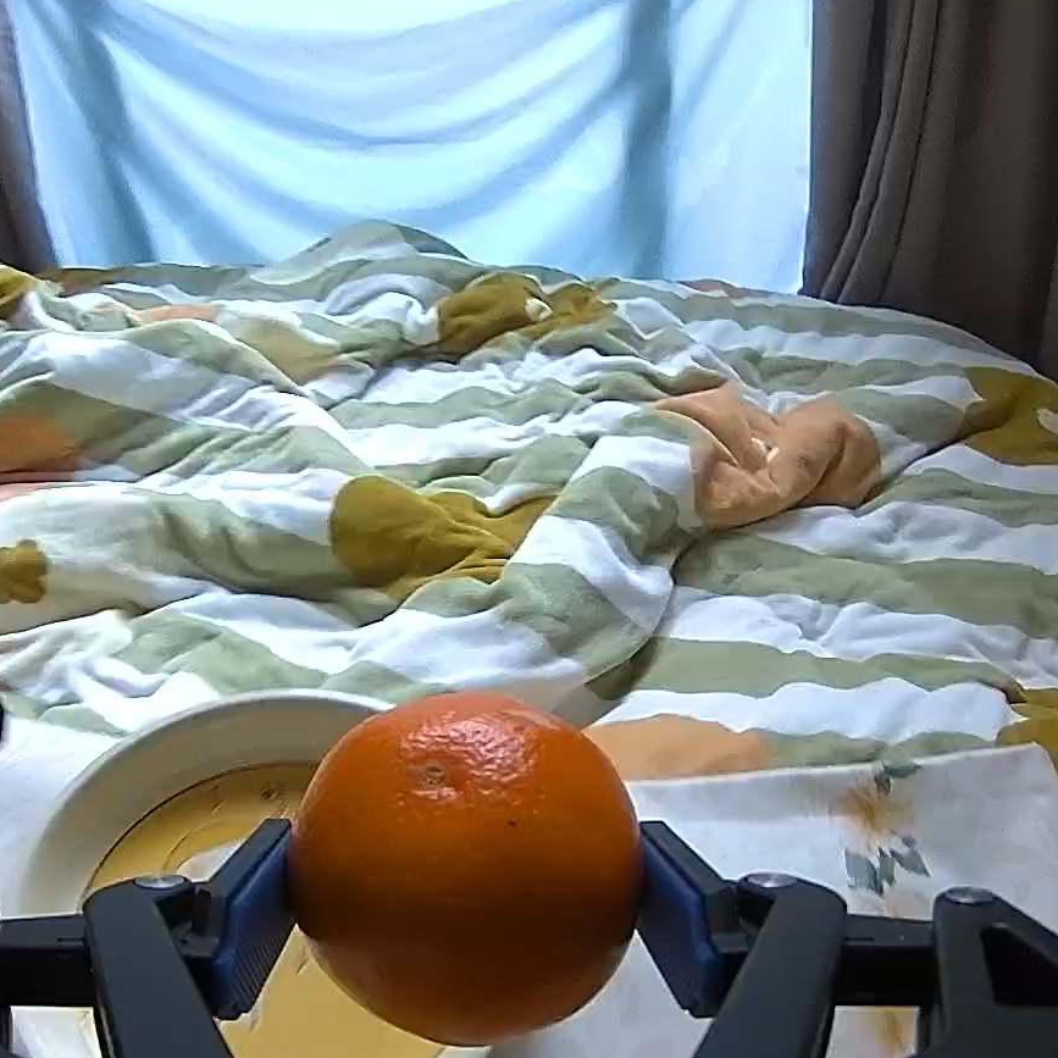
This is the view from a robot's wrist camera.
**Question:** Bucketing x into two bins where bin 0 is the left half, which does the part of the white bowl at 259,727 fall in, column 0 or column 1?
A. column 0
B. column 1
**Answer:** A.

**Question:** To push the white bowl at 259,727 out of the shot without it ever being centred, should the camera turn left or right?
A. right
B. left
**Answer:** A.

